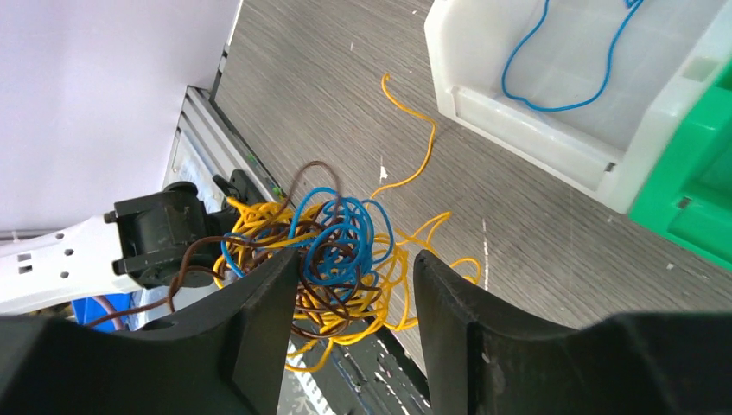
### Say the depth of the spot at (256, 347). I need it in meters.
0.089 meters.

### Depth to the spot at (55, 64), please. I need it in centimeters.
46.8 centimeters.

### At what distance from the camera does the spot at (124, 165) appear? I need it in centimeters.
Close to 60.6 centimeters.

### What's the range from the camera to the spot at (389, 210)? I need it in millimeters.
That's 313 millimeters.

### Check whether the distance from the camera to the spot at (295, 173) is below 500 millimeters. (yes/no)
yes

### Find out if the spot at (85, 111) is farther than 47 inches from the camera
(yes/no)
no

